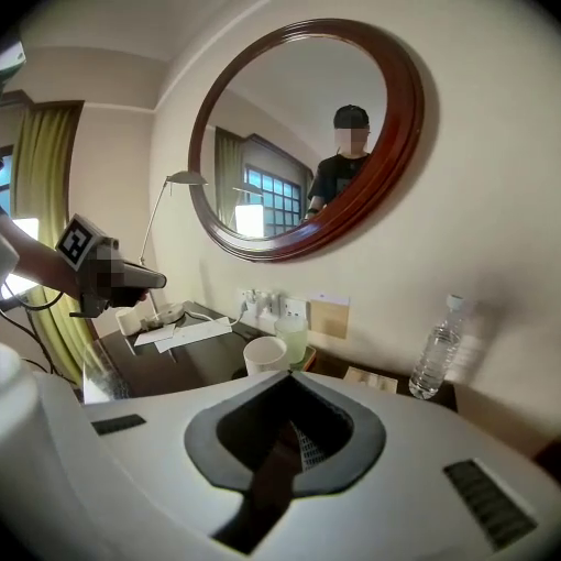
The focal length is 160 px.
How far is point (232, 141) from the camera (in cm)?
43.2
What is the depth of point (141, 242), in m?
0.964
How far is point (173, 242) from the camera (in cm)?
82.8
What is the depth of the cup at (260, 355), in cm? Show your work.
Real size: about 8.2 cm
Edges: (244, 358), (287, 351)
Apparent size = sqrt((287 - 244)^2 + (358 - 351)^2) = 44 px
Depth = focal length * real size / apparent size = 160 * 8.2 / 44 = 29.8 cm
